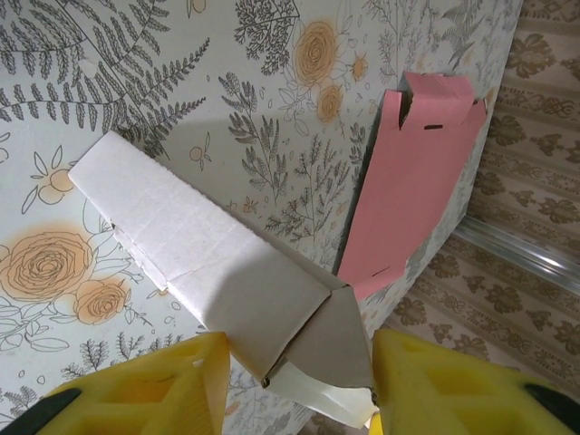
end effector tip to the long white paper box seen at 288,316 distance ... 1 centimetre.
